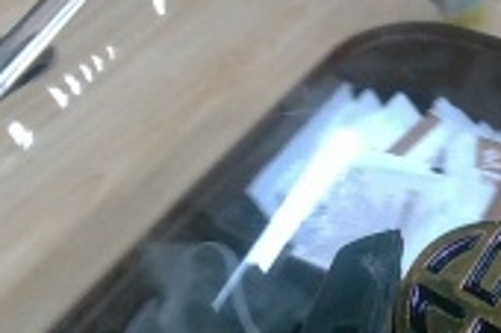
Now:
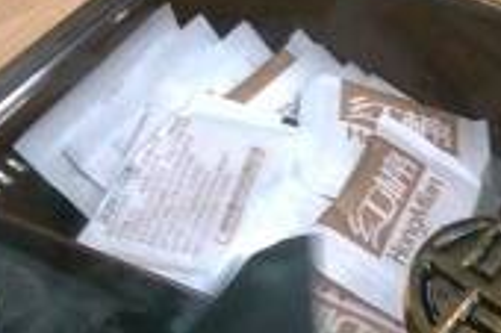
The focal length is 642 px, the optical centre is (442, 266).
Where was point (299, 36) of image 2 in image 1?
[442, 103]
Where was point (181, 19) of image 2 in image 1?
[354, 92]
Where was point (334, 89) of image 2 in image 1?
[470, 144]
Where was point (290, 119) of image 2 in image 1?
[436, 168]
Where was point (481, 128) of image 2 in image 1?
out of view
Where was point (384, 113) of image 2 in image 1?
out of view
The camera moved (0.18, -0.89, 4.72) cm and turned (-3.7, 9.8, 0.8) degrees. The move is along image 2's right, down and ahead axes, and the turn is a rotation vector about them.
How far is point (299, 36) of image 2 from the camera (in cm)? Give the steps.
Same point in image 1: (442, 103)
Lens distortion: small
Without the rotation = (442, 103) rotated by (3.7, -9.8, -0.8) degrees = (327, 56)
Parallax in x = 327 - 299 = 28 px
Pixels from centre = 327 - 442 = -115 px
Depth = (focal length * move right - pixels from centre * move ahead) / parallax = (642 * 0.18 - (-115) * 4.72) / 28 = (115.56 - (-542.8)) / 28 = 658.36 / 28 = 23.5 cm
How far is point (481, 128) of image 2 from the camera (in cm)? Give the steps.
Same point in image 1: out of view, so can't triangulate
Depth by eye ≈ 23.3 cm
